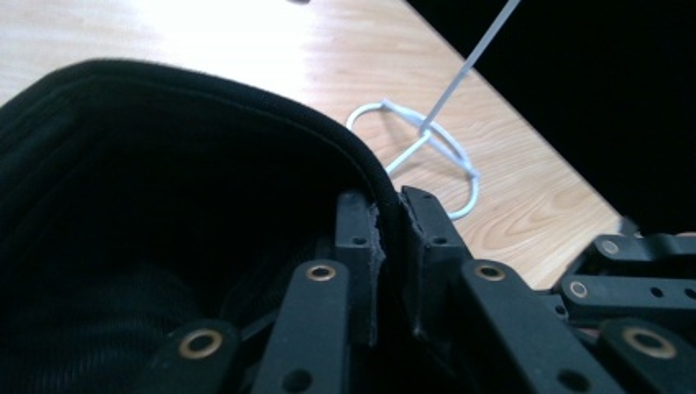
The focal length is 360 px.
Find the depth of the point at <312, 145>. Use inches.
3.9 inches
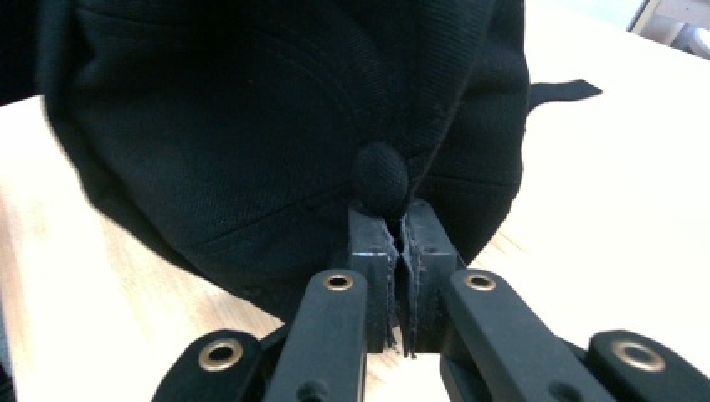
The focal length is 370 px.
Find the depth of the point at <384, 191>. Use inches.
3.7 inches
